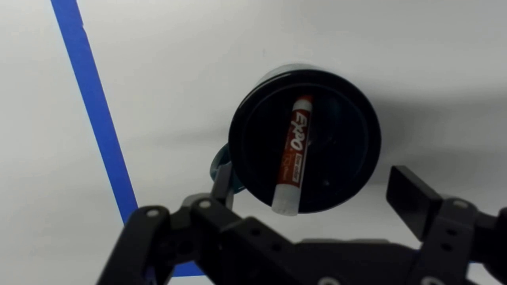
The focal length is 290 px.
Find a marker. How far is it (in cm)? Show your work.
Position in the image: (295, 154)
Opposite edges: (283, 153), (305, 156)
Span in the image = √((305 − 283)² + (156 − 153)²) = 22 px
Actual span ≈ 1.6 cm
Depth = focal length × actual span / span in the image = 290 × 1.6 / 22 = 21.1 cm
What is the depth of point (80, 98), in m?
0.29
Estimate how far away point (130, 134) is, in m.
0.30
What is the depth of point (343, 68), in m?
0.26
